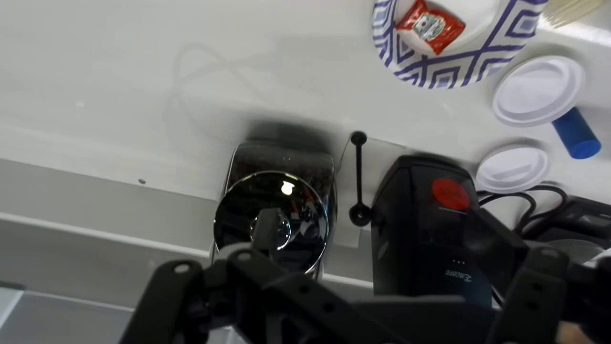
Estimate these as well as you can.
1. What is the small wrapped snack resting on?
It is resting on a patterned paper plate or bowl.
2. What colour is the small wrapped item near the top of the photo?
The small wrapped item is mainly red.
3. Find the depth of the lid @ (302, 229). In meters, please. Number only.
0.384
4. From the viewpoint of this shot, is the point at (456, 26) under 0.7 meters away? Return a boolean.
true
5. Along the viewing direction, how far away is the spot @ (281, 157) (meters)? Number only.
0.429
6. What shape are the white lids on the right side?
The white lids are round.
